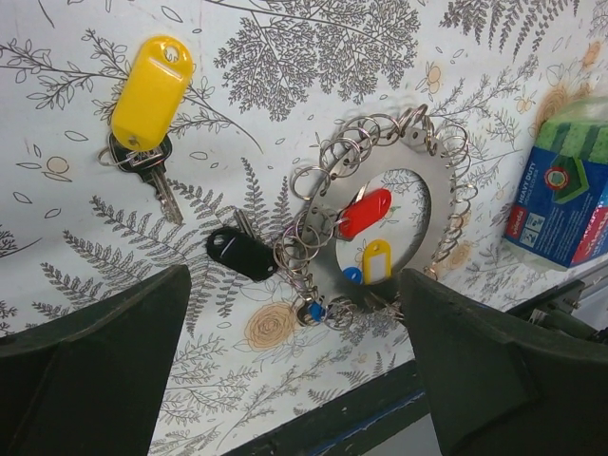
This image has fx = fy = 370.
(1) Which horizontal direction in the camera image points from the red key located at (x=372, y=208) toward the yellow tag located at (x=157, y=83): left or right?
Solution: Left
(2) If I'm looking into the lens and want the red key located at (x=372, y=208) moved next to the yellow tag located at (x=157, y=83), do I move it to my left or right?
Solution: Right
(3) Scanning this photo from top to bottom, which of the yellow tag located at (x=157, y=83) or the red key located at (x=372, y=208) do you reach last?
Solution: The red key
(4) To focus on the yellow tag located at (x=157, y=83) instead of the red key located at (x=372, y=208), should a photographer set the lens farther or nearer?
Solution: Nearer
